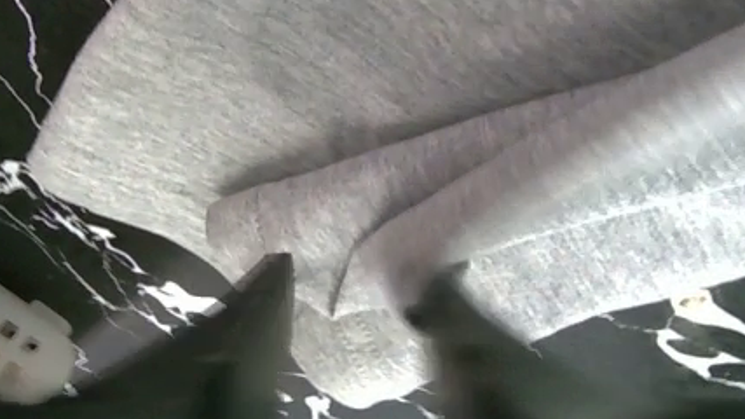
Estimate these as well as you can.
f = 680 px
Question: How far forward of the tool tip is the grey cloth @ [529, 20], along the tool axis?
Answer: 3.8 centimetres

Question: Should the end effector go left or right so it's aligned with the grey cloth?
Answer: right

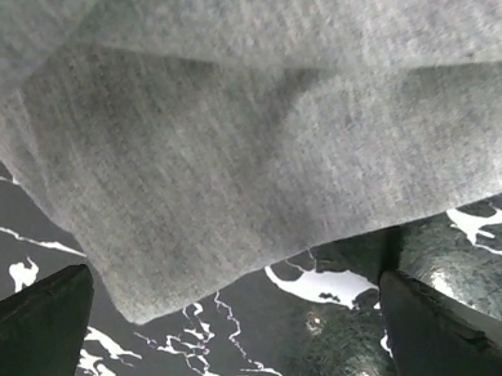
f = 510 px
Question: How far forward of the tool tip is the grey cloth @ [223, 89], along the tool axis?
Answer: 1.7 centimetres

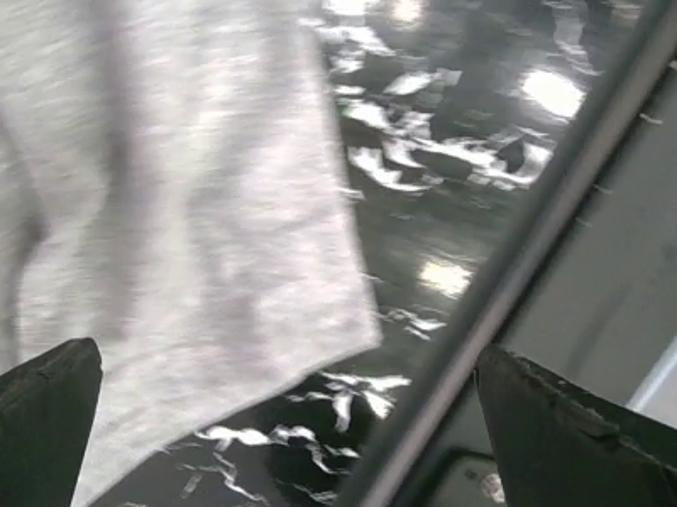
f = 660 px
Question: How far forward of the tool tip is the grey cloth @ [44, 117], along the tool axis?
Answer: 9.3 centimetres

